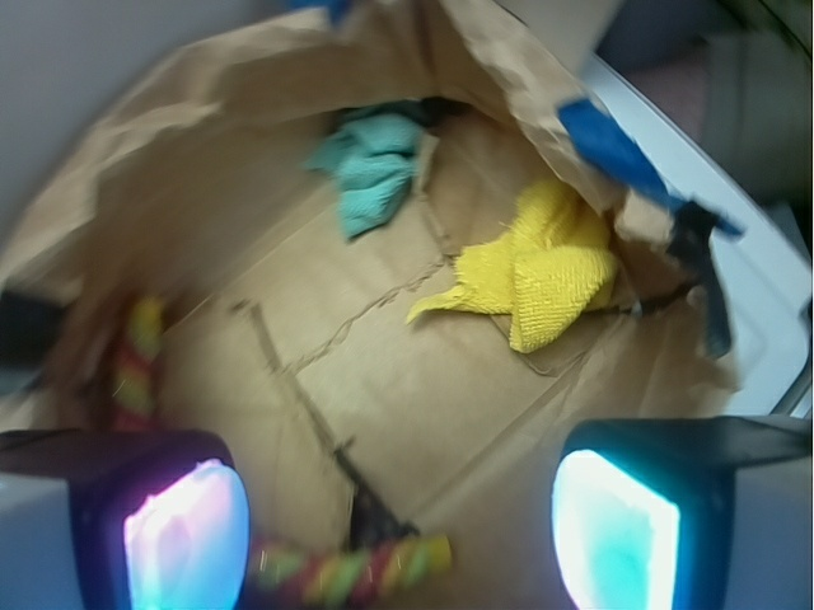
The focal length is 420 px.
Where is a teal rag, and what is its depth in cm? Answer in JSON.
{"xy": [369, 155], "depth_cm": 21.4}
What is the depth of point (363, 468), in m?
0.204
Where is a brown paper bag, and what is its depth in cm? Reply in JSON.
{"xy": [185, 202], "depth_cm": 19.9}
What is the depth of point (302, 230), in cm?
23.2
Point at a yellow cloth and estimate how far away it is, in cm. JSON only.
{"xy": [547, 272], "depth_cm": 16.7}
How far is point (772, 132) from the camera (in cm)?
34.7
